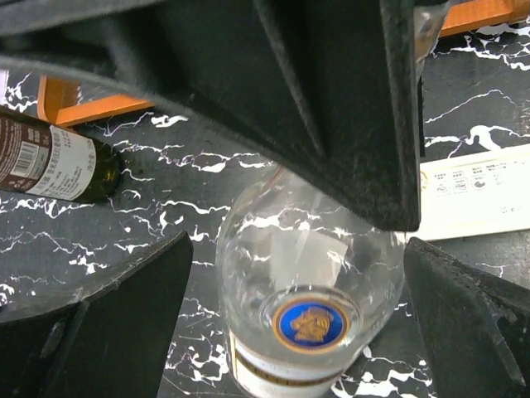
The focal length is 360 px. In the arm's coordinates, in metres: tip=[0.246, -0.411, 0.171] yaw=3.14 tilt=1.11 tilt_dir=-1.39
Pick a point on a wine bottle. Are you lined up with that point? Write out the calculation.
Wine bottle: at (21, 155)
Going straight down, the gripper lands at: (295, 245)
Offset right in the image ~ -0.263 m
Offset up in the image ~ 0.086 m
Image right, in the arm's axes = (cos(yaw), sin(yaw)) = (cos(3.14), sin(3.14)) = (-1.000, 0.002)
Image up, in the arm's axes = (-sin(yaw), cos(yaw)) = (-0.002, -1.000)
Move = offset right * image right + offset up * image up = -0.263 * (-1.000, 0.002) + 0.086 * (-0.002, -1.000) = (0.263, -0.087) m
New position = tip + move = (0.246, -0.411) + (0.263, -0.087) = (0.509, -0.498) m
Length of the move = sqrt(0.263**2 + (-0.087)**2) = 0.277 m
Lined up (within 0.02 m)? 0.277 >= 0.02, so no
